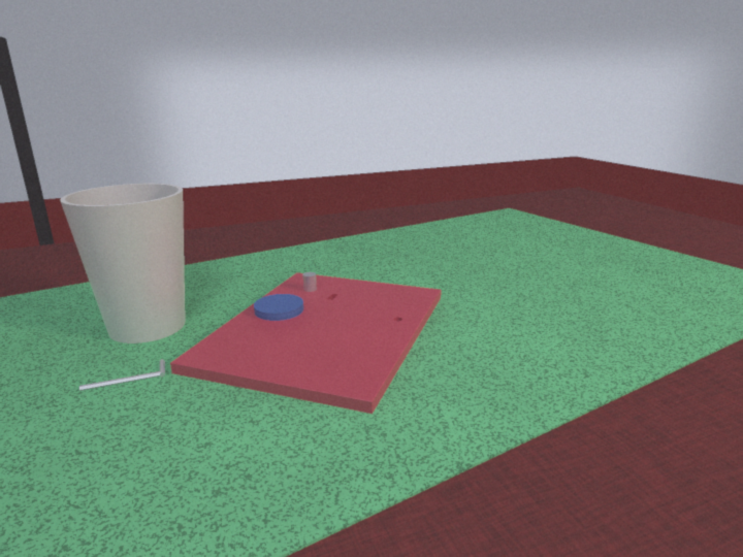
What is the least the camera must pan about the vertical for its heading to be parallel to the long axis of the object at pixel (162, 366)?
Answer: approx. 70 deg
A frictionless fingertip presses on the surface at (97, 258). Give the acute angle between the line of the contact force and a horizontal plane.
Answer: approx. 7 deg
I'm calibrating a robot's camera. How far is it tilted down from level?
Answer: approx. 21 deg
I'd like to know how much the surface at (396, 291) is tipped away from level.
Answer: approx. 0 deg
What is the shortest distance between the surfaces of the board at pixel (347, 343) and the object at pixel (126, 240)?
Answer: approx. 3.9 centimetres
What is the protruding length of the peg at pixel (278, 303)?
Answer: approx. 0.7 centimetres
